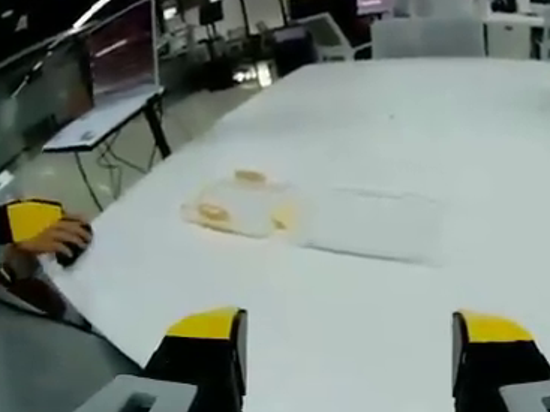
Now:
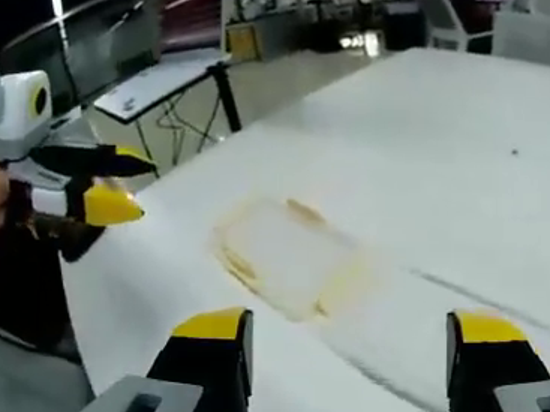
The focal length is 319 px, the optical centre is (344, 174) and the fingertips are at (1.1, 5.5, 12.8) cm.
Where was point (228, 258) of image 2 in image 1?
[202, 213]
